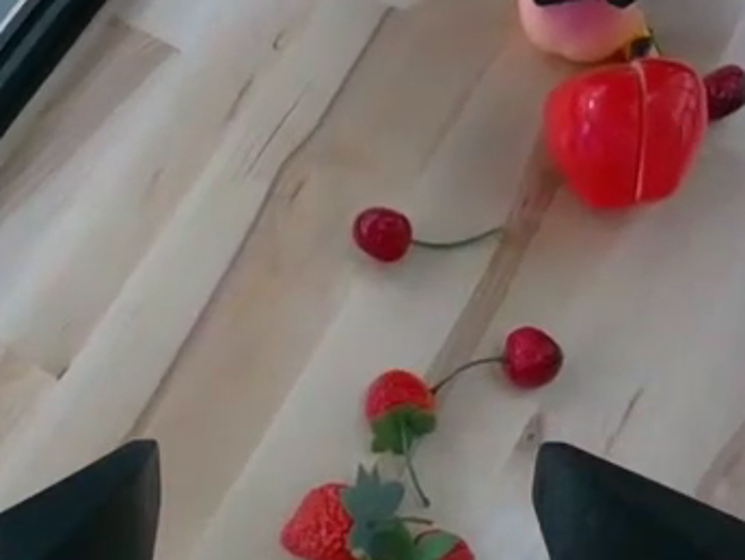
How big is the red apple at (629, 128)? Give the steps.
Actual size ≈ 5.4 cm
Edge pixels: (614, 63), (646, 202)
Apparent size = √((646 - 614)² + (202 - 63)²) = 143 px
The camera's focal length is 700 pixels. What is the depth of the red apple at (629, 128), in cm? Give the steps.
Distance from the camera = focal length × actual size / apparent size = 700 × 5.4 / 143 = 26.4 cm
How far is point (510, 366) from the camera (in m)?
0.269
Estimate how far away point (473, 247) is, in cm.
29.9
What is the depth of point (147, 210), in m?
0.318
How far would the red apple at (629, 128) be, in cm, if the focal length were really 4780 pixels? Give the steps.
Distance from the camera = focal length × actual size / apparent size = 4780 × 5.4 / 143 = 180.5 cm
